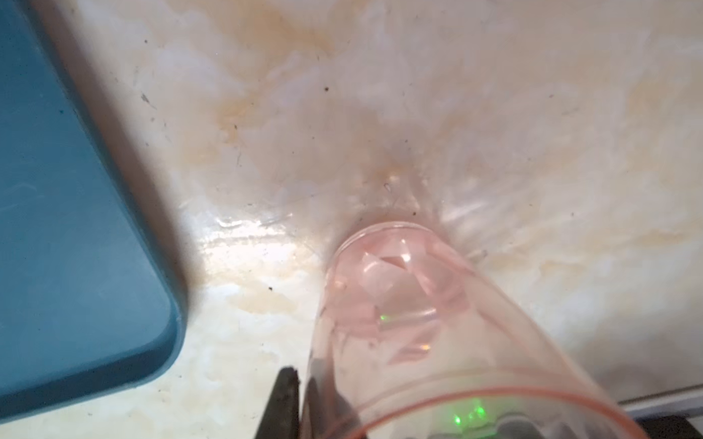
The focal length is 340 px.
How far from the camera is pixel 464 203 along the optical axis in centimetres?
13.9

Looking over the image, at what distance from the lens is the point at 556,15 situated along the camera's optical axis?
117 mm

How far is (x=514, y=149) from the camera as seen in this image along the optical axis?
134 millimetres

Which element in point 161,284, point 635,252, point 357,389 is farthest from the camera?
point 635,252

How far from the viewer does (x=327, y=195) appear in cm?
13.0

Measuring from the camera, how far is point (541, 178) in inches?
5.50

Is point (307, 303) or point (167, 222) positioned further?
point (307, 303)

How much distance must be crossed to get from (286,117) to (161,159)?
48 millimetres

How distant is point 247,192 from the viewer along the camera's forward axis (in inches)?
4.91

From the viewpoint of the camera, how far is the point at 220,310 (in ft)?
0.469

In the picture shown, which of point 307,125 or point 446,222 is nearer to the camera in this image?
point 307,125

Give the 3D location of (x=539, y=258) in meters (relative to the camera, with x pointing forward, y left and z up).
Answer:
(0.154, -0.076, -0.015)

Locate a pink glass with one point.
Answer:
(421,349)

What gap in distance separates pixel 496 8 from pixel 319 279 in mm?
109

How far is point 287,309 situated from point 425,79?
101mm

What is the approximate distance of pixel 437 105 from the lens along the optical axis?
0.123 m

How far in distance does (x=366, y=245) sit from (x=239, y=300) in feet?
0.193

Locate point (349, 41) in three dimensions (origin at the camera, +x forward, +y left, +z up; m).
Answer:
(0.110, 0.001, 0.055)
